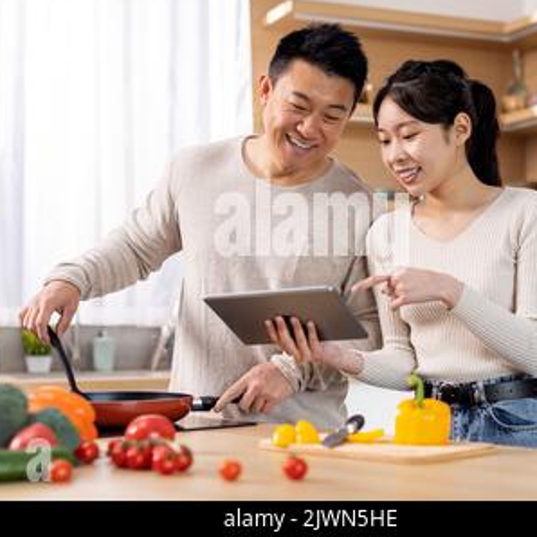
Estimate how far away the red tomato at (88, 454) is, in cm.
151.8
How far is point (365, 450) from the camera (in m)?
1.66
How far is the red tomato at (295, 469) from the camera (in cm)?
139.7
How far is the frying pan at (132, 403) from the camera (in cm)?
195.0
